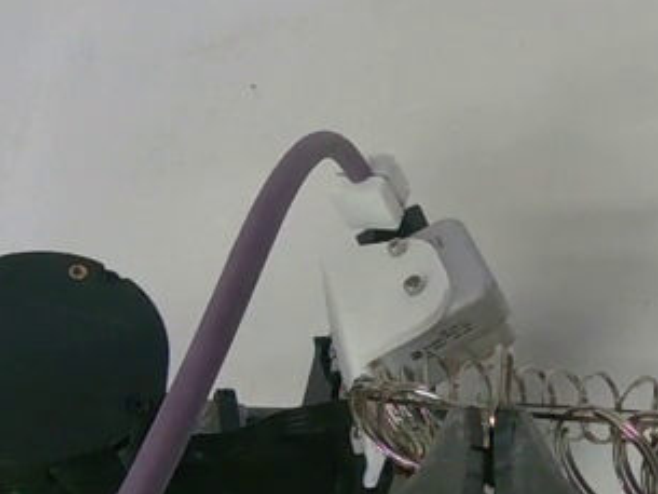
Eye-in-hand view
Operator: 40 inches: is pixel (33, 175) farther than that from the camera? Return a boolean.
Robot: false
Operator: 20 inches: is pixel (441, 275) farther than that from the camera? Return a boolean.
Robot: false
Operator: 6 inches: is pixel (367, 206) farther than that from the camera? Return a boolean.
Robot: true
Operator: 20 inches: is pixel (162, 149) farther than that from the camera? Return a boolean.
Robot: true
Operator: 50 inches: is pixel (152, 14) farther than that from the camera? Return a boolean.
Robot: false
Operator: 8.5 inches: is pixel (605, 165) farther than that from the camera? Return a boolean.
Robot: true
